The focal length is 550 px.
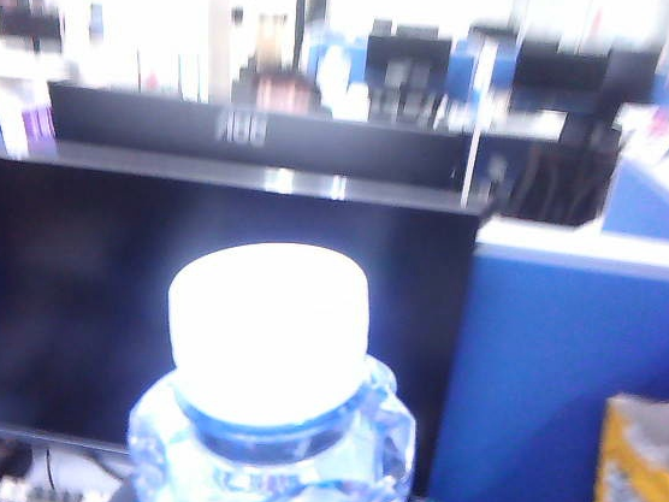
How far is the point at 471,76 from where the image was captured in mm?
3029

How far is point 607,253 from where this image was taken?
0.66 metres

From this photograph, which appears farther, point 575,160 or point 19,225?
point 575,160

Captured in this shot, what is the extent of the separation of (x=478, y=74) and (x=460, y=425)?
264.1 cm

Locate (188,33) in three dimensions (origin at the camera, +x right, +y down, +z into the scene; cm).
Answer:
(-93.5, -139.4, 345.3)

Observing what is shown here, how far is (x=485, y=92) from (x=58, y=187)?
2.84 m

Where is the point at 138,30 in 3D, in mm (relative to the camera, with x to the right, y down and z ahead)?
(-1267, -1428, 3494)

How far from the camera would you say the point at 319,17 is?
4.05 m

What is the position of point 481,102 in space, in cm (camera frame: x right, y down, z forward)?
(81.6, -82.1, 303.8)

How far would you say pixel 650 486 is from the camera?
600mm

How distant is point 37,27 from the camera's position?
347.8cm

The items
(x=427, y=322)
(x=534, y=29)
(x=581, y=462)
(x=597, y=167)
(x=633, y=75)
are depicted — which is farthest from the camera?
(x=534, y=29)

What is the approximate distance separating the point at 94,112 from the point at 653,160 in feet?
3.28

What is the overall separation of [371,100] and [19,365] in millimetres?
2599

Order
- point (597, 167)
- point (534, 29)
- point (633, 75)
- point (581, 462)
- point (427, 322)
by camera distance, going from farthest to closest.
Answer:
point (534, 29) > point (633, 75) > point (597, 167) > point (581, 462) > point (427, 322)

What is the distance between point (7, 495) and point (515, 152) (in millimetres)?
2599

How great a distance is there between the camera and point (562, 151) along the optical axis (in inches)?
104.62

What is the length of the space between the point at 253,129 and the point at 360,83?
7.954 feet

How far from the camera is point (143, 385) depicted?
2.068ft

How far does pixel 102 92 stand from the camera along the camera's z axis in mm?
759

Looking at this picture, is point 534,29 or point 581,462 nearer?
point 581,462

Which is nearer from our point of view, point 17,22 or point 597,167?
point 597,167

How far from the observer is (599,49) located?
3083mm
